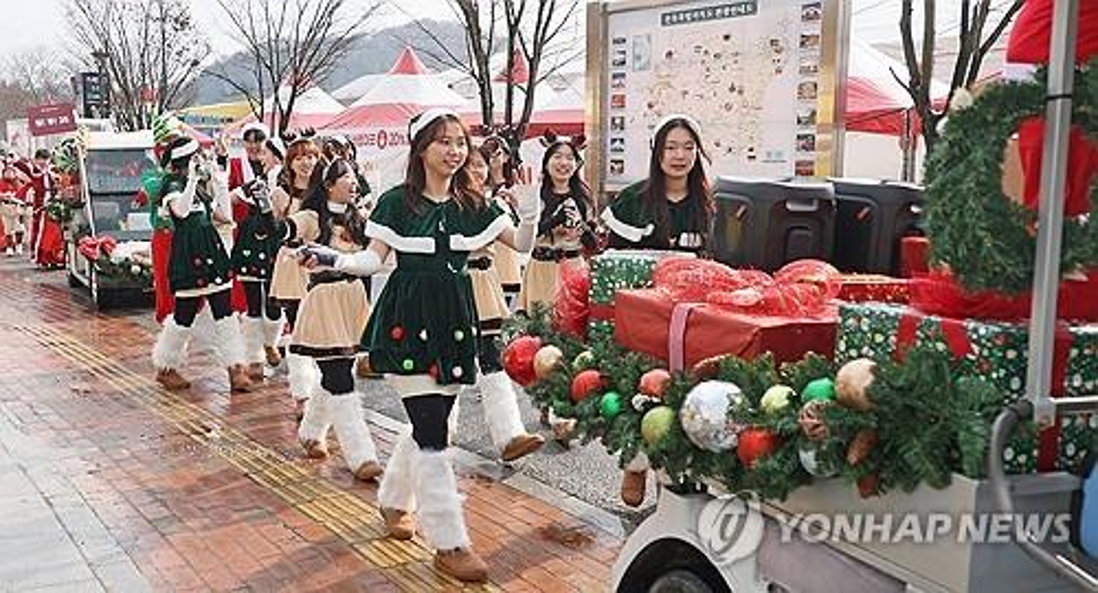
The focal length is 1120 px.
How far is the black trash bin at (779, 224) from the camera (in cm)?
346.3
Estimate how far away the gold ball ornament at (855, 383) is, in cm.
218.8
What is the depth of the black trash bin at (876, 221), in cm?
352.5
